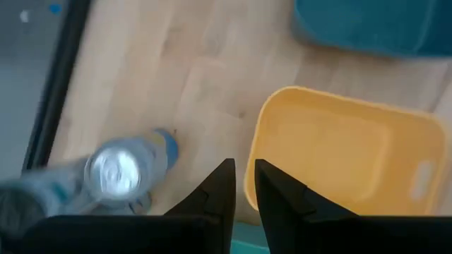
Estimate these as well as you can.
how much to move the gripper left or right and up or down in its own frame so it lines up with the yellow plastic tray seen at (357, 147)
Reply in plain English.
The gripper should go 6.8 in right and 3.1 in down.

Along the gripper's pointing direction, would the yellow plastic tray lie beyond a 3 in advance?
Yes

